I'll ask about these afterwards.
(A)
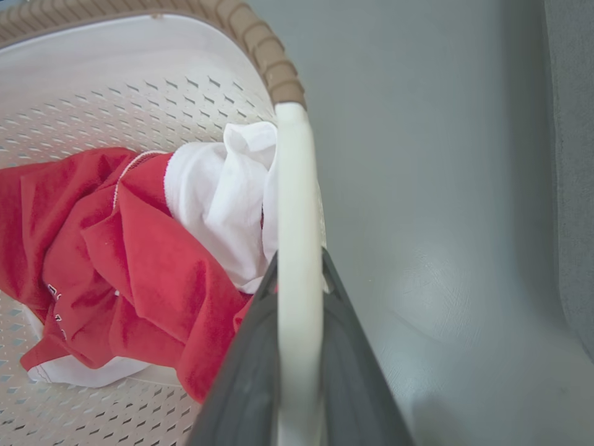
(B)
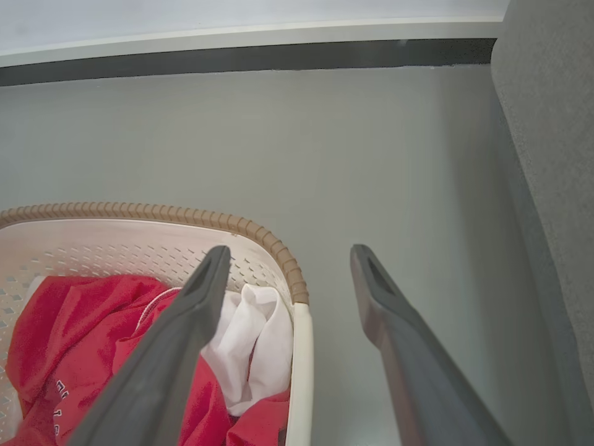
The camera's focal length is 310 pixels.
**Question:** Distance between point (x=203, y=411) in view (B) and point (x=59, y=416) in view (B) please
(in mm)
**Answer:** 127 mm

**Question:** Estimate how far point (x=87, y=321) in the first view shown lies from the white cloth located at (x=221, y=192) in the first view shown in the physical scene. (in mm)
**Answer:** 130 mm

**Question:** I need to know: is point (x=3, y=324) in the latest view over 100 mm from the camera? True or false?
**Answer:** true

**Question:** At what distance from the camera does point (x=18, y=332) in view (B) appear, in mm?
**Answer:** 252 mm

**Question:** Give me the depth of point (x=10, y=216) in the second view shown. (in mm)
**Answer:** 224 mm

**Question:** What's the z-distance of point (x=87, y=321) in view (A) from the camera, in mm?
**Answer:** 197 mm

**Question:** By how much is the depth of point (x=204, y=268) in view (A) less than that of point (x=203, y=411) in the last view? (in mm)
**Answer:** 47 mm

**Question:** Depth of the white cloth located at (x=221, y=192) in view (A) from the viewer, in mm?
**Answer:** 165 mm

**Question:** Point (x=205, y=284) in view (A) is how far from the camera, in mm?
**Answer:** 164 mm

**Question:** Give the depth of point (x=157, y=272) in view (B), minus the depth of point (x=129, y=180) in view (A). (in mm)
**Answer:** 104 mm

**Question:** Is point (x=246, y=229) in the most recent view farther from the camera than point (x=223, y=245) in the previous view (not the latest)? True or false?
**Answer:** true

